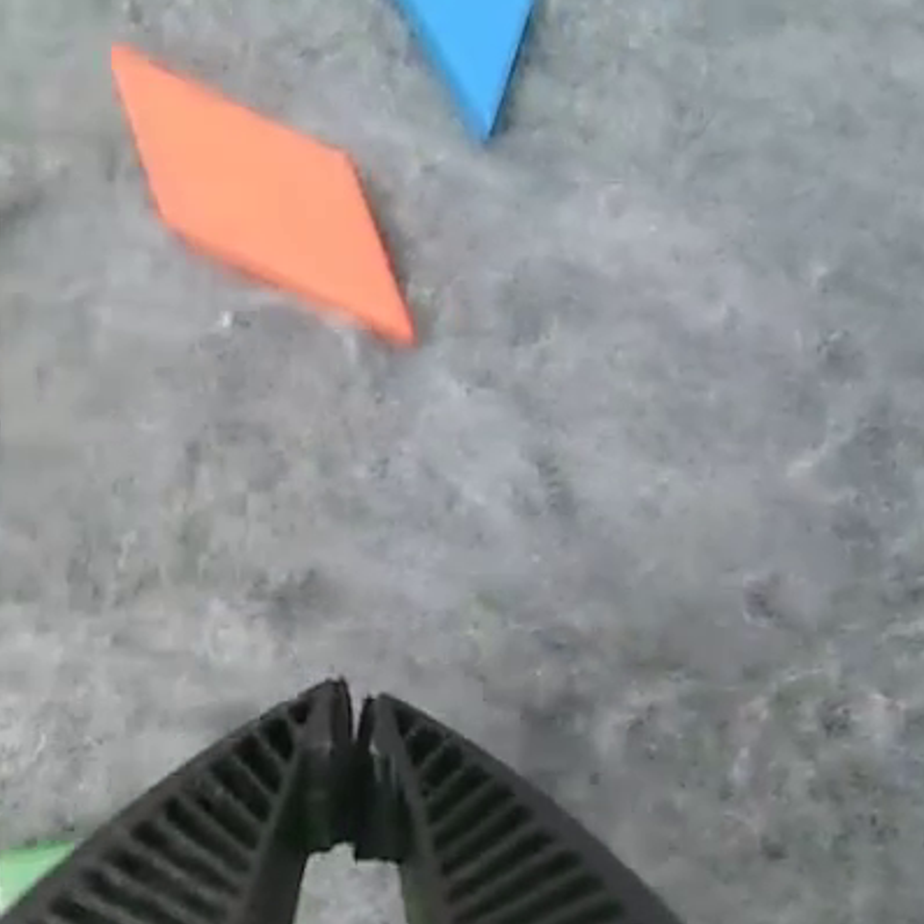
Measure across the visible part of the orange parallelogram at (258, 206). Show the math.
Physical size ~ 2.7 cm
Edge pixels: (230, 264), (295, 130)
Size in the image = sqrt((295 - 230)**2 + (264 - 130)**2) = 149 px
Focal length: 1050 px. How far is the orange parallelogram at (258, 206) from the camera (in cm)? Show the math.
Depth = focal length * physical size / size in the image = 1050 * 2.7 / 149 = 19.0 cm
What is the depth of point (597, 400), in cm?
19.3
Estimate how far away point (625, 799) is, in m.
0.183
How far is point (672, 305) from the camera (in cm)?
19.7
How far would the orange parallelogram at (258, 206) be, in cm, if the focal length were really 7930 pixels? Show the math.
Depth = focal length * physical size / size in the image = 7930 * 2.7 / 149 = 143.7 cm
